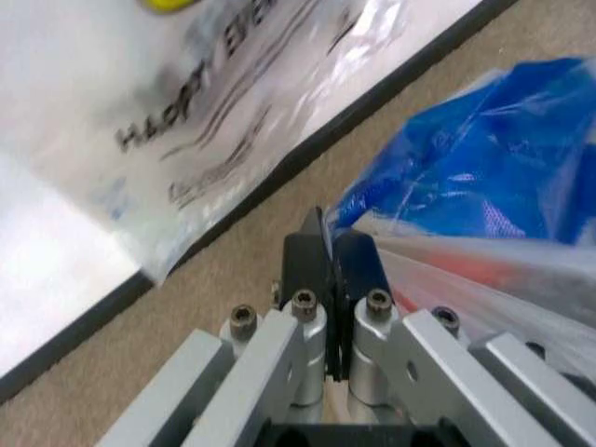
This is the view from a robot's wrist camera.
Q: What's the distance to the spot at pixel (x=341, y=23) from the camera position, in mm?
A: 274 millimeters
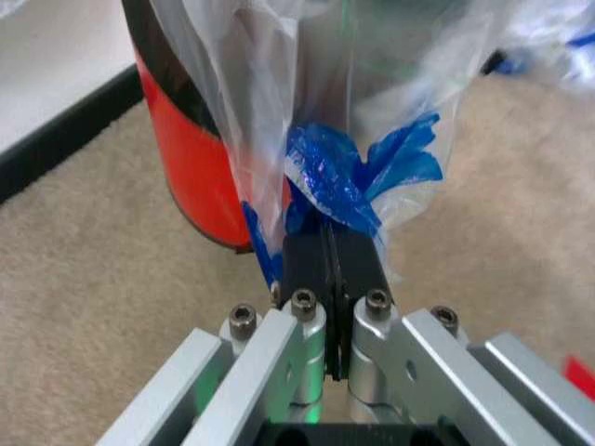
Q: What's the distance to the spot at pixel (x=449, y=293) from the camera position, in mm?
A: 429 millimeters
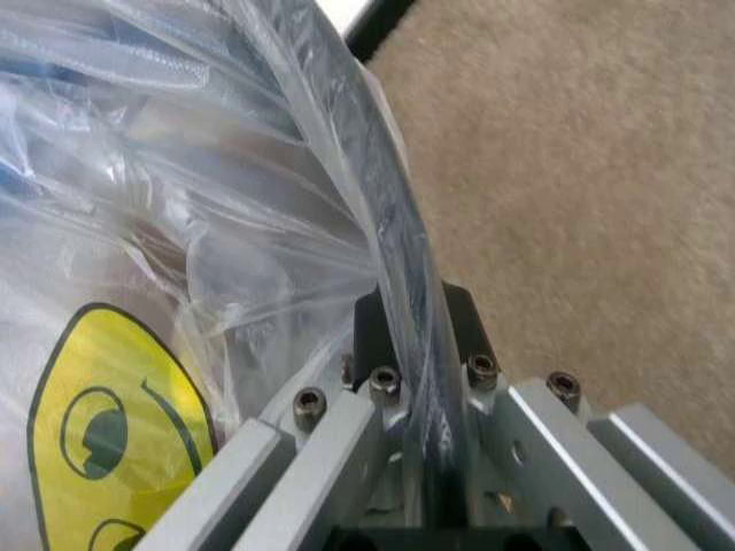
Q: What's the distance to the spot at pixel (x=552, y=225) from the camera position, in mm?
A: 370 millimeters
